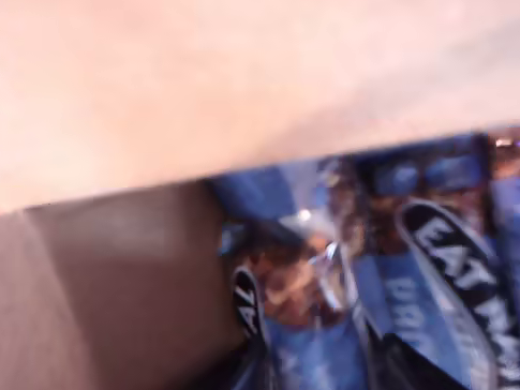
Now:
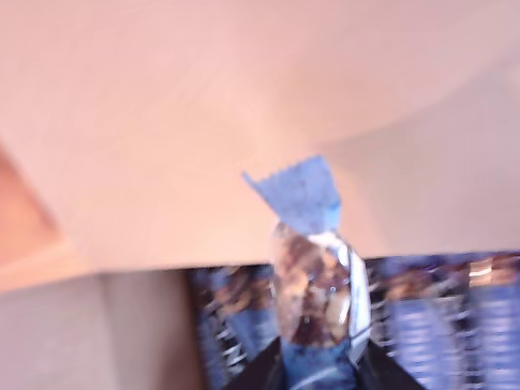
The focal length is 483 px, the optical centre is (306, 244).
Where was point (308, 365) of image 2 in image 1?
moved
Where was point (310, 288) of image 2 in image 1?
moved
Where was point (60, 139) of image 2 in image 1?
out of view
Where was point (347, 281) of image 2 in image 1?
moved
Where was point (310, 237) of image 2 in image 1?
moved
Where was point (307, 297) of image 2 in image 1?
moved
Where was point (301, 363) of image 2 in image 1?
moved
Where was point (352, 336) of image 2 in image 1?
moved
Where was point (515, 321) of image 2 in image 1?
out of view
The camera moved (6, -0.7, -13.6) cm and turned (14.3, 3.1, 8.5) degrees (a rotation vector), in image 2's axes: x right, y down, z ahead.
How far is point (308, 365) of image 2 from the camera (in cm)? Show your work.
Same point in image 1: it moved, so can't triangulate
Depth ≈ 11.6 cm
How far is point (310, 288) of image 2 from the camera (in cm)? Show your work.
Same point in image 1: it moved, so can't triangulate
Depth ≈ 11.1 cm
